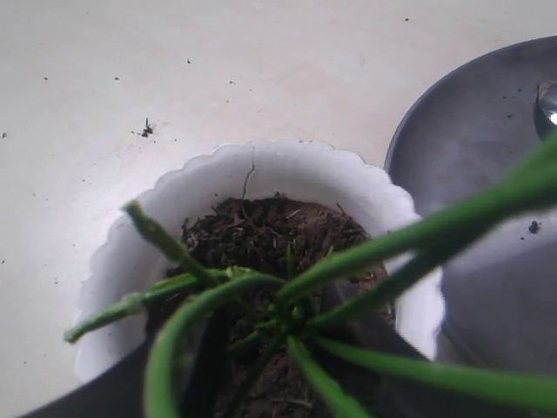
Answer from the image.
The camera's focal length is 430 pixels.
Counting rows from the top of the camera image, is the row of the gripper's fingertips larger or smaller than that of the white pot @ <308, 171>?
larger
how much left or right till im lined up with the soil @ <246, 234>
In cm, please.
left 1.0 cm
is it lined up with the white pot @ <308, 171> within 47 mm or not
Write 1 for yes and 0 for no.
1
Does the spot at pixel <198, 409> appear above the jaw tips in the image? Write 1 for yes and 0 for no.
0
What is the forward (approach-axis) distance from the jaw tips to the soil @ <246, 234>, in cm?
approx. 4.2 cm
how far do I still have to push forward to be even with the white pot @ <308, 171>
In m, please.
approx. 0.048 m
